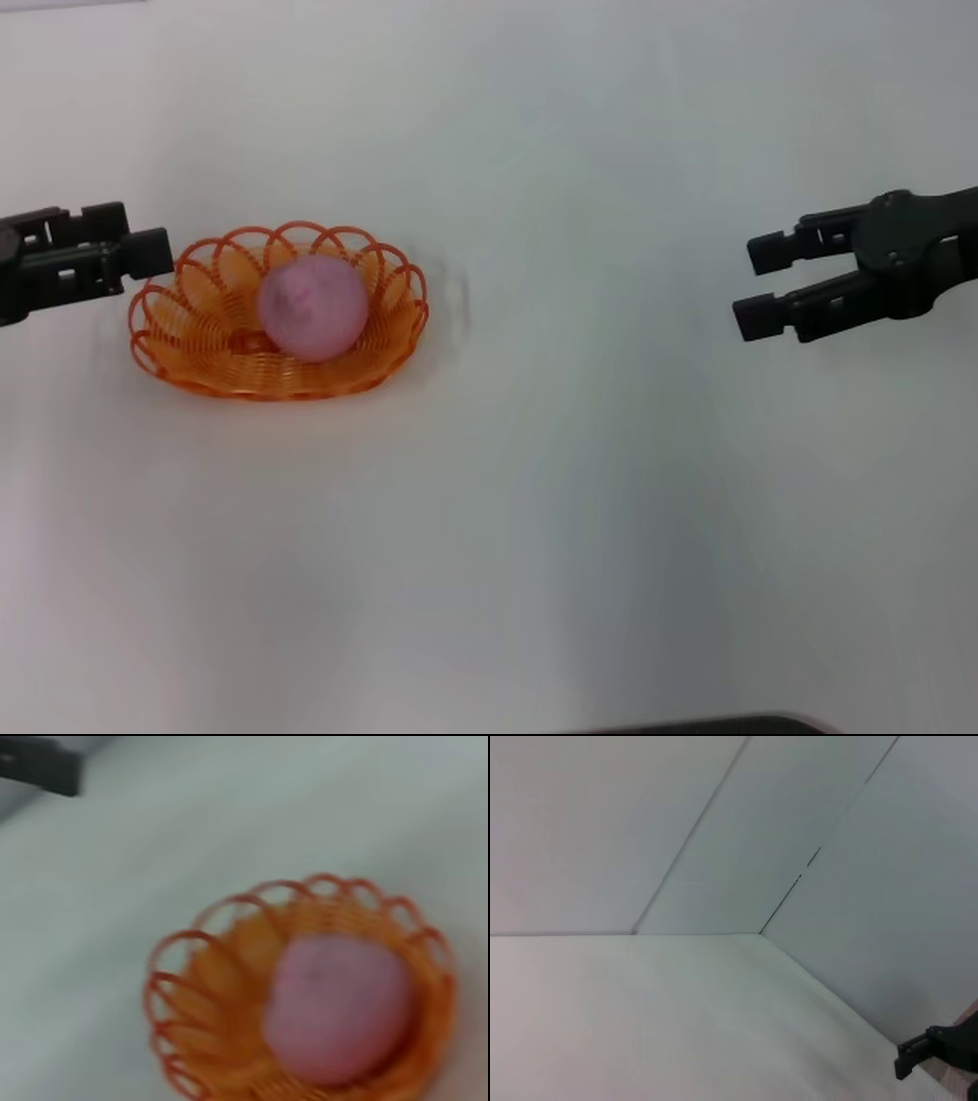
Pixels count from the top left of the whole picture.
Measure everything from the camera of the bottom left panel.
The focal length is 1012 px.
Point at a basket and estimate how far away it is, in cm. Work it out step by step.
Pixel: (200, 1028)
Edges: (153, 1034), (456, 986)
Apparent size = sqrt((456 - 153)^2 + (1034 - 986)^2) = 307 px
Actual size: about 16.1 cm
Distance from the camera = focal length * actual size / apparent size = 1012 * 16.1 / 307 = 53.1 cm
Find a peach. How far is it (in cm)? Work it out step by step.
Pixel: (336, 1007)
Edges: (319, 1084), (358, 938)
Apparent size = sqrt((358 - 319)^2 + (1084 - 938)^2) = 151 px
Actual size: about 7.5 cm
Distance from the camera = focal length * actual size / apparent size = 1012 * 7.5 / 151 = 50.3 cm
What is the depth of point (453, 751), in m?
0.67
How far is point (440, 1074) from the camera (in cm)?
48.1
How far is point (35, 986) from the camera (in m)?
0.73
